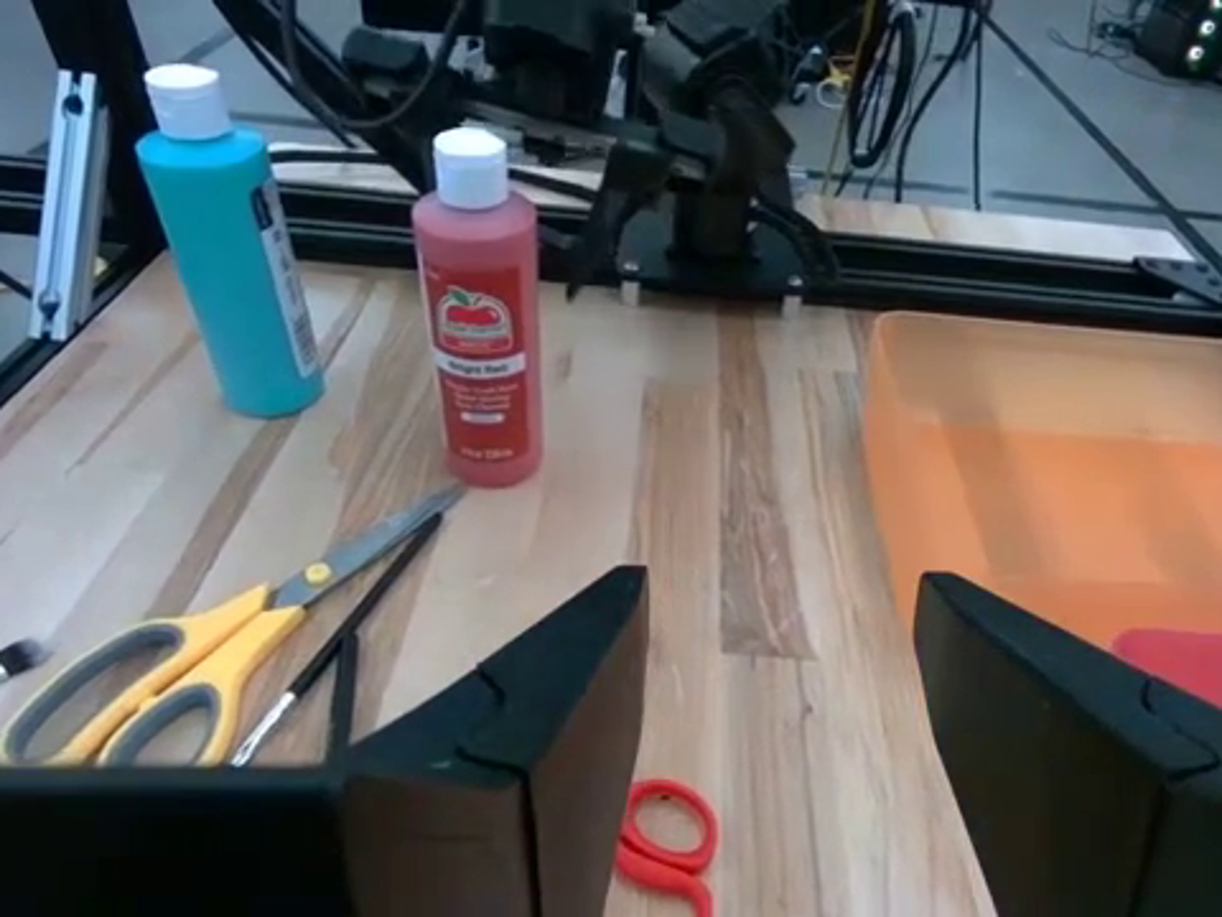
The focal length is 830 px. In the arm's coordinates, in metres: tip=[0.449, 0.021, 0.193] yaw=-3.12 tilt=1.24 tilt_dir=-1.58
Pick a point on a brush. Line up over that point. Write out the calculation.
Brush: at (21, 658)
Where the gripper would land: below the picture
Error right in the picture ~ -0.254 m
Error up in the picture ~ 0.118 m
Picture right, in the arm's axes = (cos(yaw), sin(yaw)) = (cos(-3.12), sin(-3.12)) = (-1.000, -0.022)
Picture up, in the arm's axes = (-sin(yaw), cos(yaw)) = (0.022, -1.000)
Move = error right * picture right + error up * picture up = -0.254 * (-1.000, -0.022) + 0.118 * (0.022, -1.000) = (0.257, -0.112) m
Goal = tip + move = (0.449, 0.021) + (0.257, -0.112) = (0.706, -0.091) m
Length of the move = sqrt(0.257**2 + (-0.112)**2) = 0.280 m
Lined up to begin with (within 0.02 m)? 0.280 >= 0.02, so no
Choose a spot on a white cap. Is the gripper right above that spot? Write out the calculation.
White cap: at (184, 87)
Where the gripper would land: below the picture
Error right in the picture ~ -0.224 m
Error up in the picture ~ 0.280 m
Picture right, in the arm's axes = (cos(yaw), sin(yaw)) = (cos(-3.12), sin(-3.12)) = (-1.000, -0.022)
Picture up, in the arm's axes = (-sin(yaw), cos(yaw)) = (0.022, -1.000)
Move = error right * picture right + error up * picture up = -0.224 * (-1.000, -0.022) + 0.280 * (0.022, -1.000) = (0.230, -0.275) m
Goal = tip + move = (0.449, 0.021) + (0.230, -0.275) = (0.679, -0.254) m
Length of the move = sqrt(0.230**2 + (-0.275)**2) = 0.359 m
Lined up (within 0.02 m)? 0.359 >= 0.02, so no
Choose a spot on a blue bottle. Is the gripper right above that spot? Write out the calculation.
Blue bottle: at (207, 166)
Where the gripper would land: below the picture
Error right in the picture ~ -0.217 m
Error up in the picture ~ 0.268 m
Picture right, in the arm's axes = (cos(yaw), sin(yaw)) = (cos(-3.12), sin(-3.12)) = (-1.000, -0.022)
Picture up, in the arm's axes = (-sin(yaw), cos(yaw)) = (0.022, -1.000)
Move = error right * picture right + error up * picture up = -0.217 * (-1.000, -0.022) + 0.268 * (0.022, -1.000) = (0.223, -0.263) m
Goal = tip + move = (0.449, 0.021) + (0.223, -0.263) = (0.672, -0.242) m
Length of the move = sqrt(0.223**2 + (-0.263)**2) = 0.345 m
Lined up (within 0.02 m)? 0.345 >= 0.02, so no
